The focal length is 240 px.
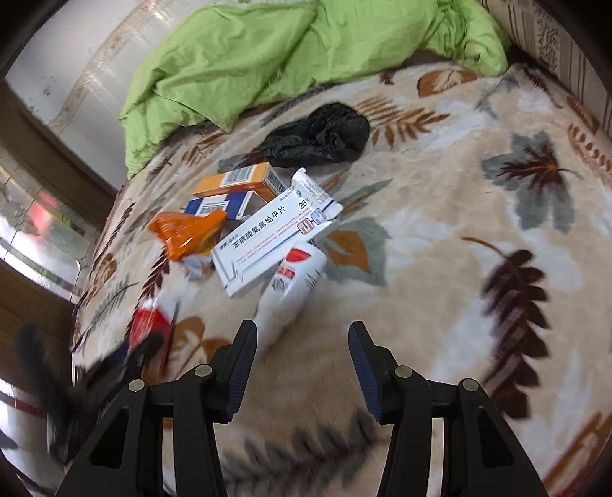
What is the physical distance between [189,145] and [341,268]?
1.588ft

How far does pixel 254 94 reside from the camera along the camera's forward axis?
1.214 ft

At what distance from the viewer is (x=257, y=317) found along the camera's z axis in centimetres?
17.1

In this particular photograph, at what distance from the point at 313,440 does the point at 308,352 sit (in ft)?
0.210

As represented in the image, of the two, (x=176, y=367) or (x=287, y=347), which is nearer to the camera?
(x=287, y=347)

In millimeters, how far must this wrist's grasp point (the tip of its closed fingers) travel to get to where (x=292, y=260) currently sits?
58

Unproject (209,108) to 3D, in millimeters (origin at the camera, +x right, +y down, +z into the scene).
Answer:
(-185, -310, 366)

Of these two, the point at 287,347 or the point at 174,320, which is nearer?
the point at 287,347

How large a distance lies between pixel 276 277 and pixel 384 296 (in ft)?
0.258

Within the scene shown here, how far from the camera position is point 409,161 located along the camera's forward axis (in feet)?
0.658

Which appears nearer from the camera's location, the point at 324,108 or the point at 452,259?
the point at 452,259

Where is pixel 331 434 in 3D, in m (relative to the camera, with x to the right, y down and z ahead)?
(0.019, 0.110, 0.121)

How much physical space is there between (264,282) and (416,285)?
0.414 ft

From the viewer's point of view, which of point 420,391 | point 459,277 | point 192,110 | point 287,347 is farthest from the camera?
point 192,110

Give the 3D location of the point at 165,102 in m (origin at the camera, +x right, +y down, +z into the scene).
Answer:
(-0.303, -0.360, 0.364)

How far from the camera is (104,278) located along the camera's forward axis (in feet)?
1.208

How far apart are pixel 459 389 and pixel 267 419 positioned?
0.133 m

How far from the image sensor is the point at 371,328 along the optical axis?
0.149m

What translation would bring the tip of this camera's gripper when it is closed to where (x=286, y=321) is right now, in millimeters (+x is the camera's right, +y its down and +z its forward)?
(-12, 6, 40)

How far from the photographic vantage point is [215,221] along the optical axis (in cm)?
20.5

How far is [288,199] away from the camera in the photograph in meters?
0.199

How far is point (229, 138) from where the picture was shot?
384 mm

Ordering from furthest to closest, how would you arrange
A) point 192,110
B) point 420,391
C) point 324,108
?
point 192,110 > point 324,108 > point 420,391

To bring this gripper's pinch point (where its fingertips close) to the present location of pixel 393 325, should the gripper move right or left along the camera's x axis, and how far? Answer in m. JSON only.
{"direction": "right", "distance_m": 0.059}

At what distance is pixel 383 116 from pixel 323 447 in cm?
35.4

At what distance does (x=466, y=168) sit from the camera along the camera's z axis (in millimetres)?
167

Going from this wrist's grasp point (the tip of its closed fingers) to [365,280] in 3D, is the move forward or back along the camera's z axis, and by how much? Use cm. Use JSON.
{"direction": "forward", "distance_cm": 3.8}
